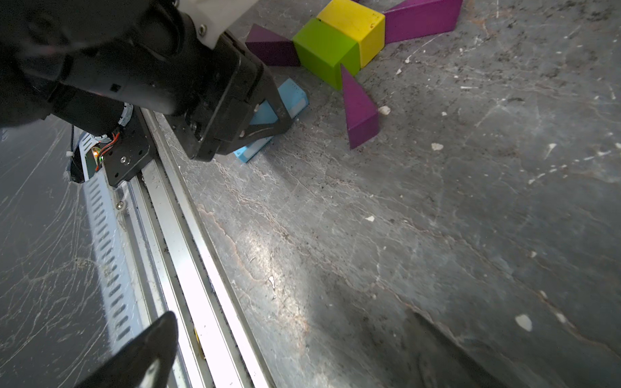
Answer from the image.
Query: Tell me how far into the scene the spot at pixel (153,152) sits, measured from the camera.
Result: Roughly 26.6 centimetres.
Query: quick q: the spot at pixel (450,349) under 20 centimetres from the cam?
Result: Yes.
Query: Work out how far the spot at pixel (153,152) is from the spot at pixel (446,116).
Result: Roughly 30.9 centimetres.
